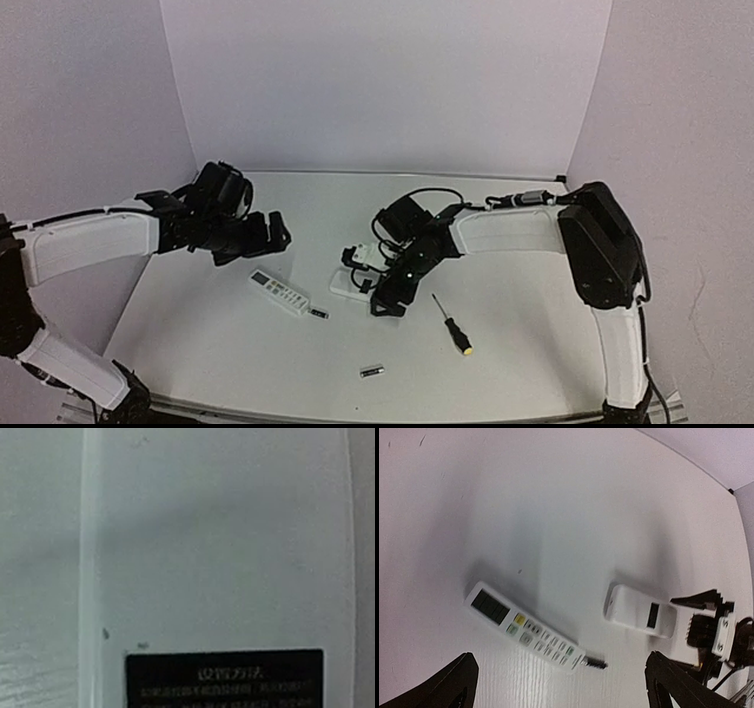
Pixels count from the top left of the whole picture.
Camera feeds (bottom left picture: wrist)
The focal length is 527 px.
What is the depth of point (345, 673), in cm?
9.6
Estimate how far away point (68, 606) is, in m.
0.110
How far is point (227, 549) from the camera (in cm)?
9.4
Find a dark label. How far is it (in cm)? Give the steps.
Position in the image: (225, 701)
Edges: (125, 702), (321, 696)
Span in the image = √((321 − 125)² + (702 − 696)²) = 196 px
Physical span ≈ 3.7 cm
Distance = focal length × physical span ÷ span in the image = 527 × 3.7 ÷ 196 = 9.9 cm
